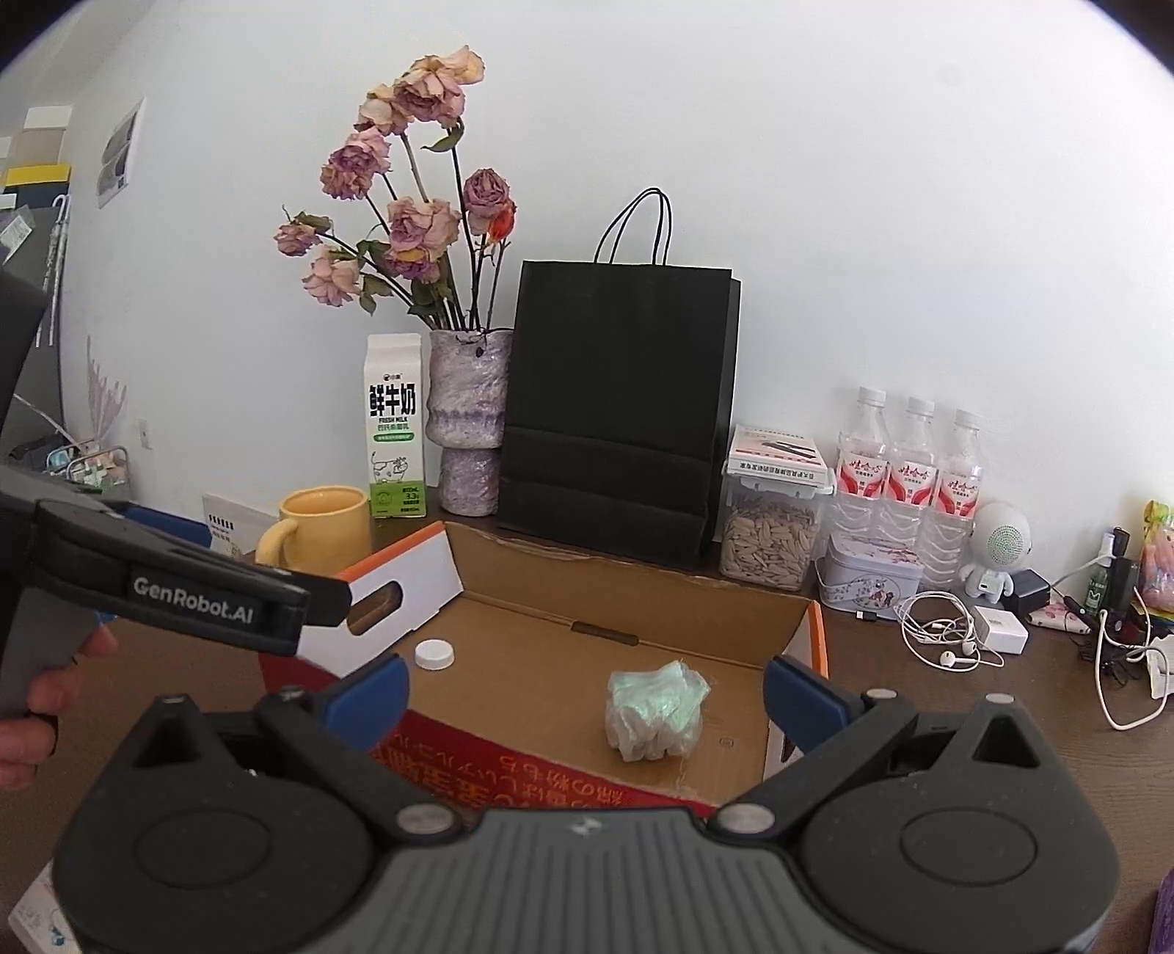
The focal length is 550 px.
Input: How wide should I open the fingers to get around the wrapper seen at (x=655, y=709)?
1. 0.031 meters
2. 0.058 meters
3. 0.106 meters
Output: 2. 0.058 meters
Input: Does the wrapper seen at (x=655, y=709) or the cap seen at (x=434, y=654) sit farther from the camera?
1. the wrapper
2. the cap
Output: 2. the cap
